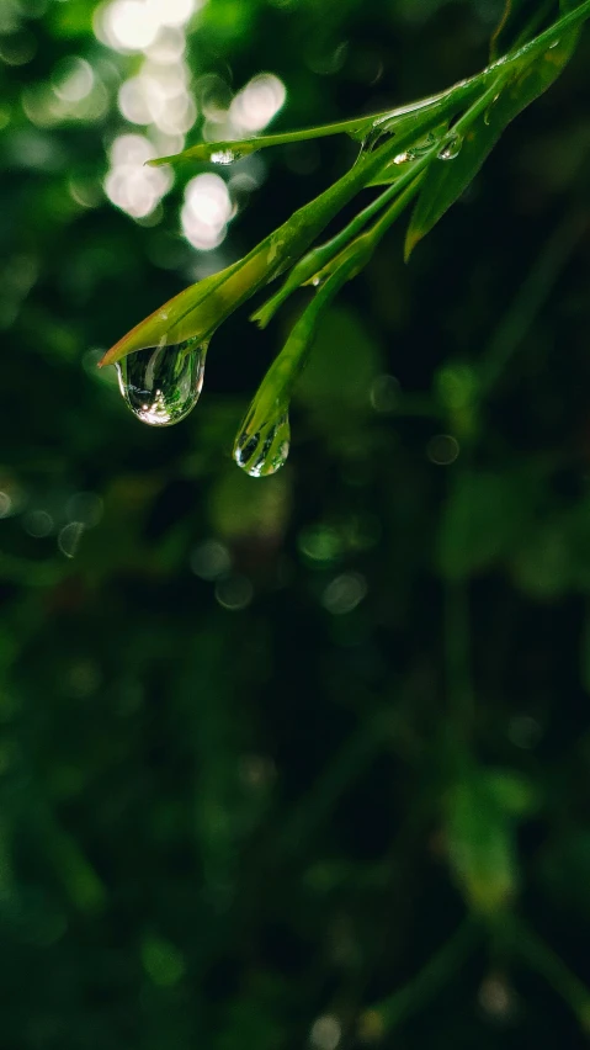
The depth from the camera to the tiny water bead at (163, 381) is 8 cm.
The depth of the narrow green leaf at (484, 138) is 7 cm.
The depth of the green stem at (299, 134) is 7 cm.
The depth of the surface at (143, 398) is 8 cm.
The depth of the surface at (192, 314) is 7 cm.
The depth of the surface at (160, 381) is 8 cm.
